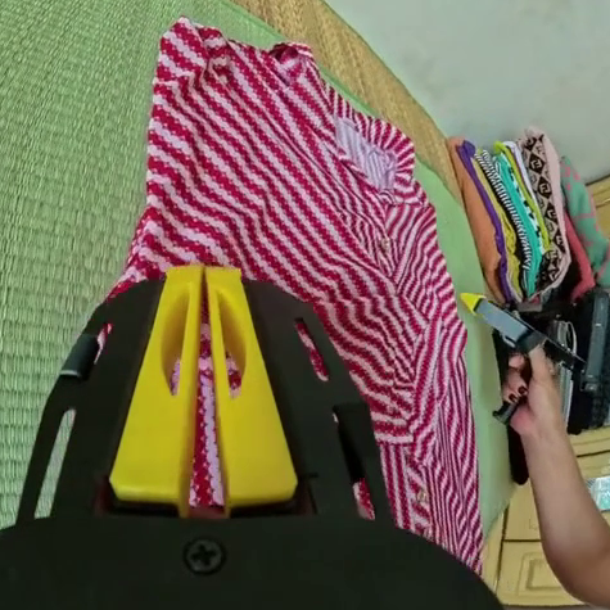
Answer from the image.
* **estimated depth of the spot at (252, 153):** 30.9 cm
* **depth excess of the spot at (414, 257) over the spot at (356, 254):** 12.4 cm
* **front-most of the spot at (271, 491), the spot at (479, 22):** the spot at (271, 491)
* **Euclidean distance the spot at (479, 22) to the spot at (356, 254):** 83.5 cm
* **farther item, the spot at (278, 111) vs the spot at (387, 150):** the spot at (387, 150)
